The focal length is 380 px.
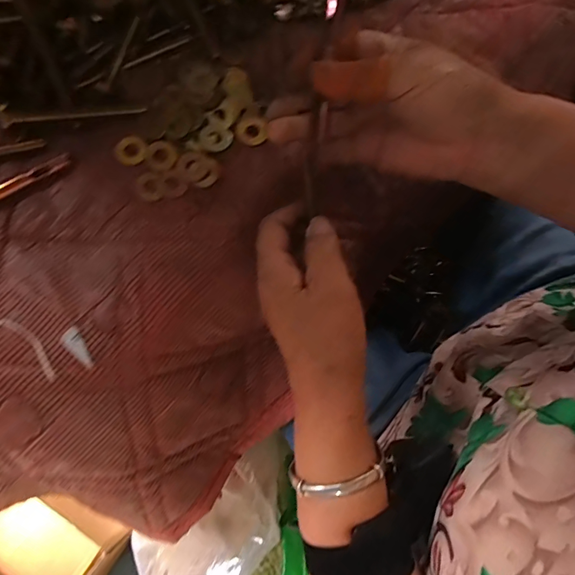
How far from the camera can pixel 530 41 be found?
1.076ft

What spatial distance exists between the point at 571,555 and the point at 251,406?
0.247 metres

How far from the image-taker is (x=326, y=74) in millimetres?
214

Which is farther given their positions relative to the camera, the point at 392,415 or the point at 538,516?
the point at 392,415

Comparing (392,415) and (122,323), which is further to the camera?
(392,415)

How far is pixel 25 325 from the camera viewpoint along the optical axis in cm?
25.5

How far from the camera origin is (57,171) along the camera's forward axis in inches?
11.13

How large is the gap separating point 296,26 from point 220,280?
0.231 metres

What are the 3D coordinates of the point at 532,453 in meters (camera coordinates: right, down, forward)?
(0.121, 0.082, 0.185)

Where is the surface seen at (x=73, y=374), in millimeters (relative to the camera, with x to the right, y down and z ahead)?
(-145, 59, 255)

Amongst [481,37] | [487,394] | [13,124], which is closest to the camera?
[487,394]

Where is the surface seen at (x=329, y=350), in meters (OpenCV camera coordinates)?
(0.022, 0.034, 0.201)

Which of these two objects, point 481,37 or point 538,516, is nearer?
point 538,516

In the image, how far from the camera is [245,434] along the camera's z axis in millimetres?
362

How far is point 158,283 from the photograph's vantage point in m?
0.266

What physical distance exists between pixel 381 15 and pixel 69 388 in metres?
0.388

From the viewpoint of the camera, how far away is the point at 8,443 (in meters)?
0.265

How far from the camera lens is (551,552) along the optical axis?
15.6 centimetres

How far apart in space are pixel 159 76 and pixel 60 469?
317 millimetres

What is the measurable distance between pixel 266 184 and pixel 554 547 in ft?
0.846

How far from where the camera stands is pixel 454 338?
1.122 ft

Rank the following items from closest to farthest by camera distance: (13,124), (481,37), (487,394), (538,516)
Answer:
(538,516) < (487,394) < (13,124) < (481,37)

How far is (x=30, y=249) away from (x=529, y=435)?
33.8 cm
